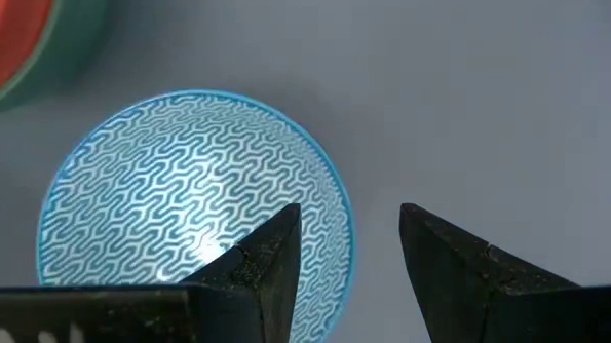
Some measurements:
How far do the fingertips need to slide left or right to match up with the green bowl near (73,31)? Approximately 0.123 m to the left.
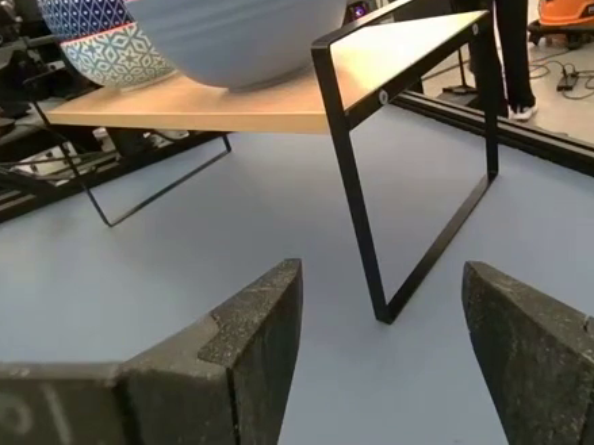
How far do the fingertips need to slide left or right to match up with the bowl near (234,25)? Approximately 0.075 m to the left.
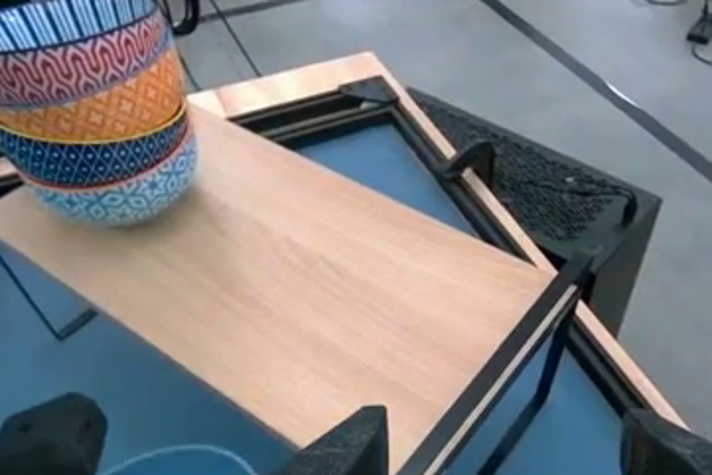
How far do the fingertips need to slide left or right to match up with the bowl near (42,54)? Approximately 0.231 m to the left.
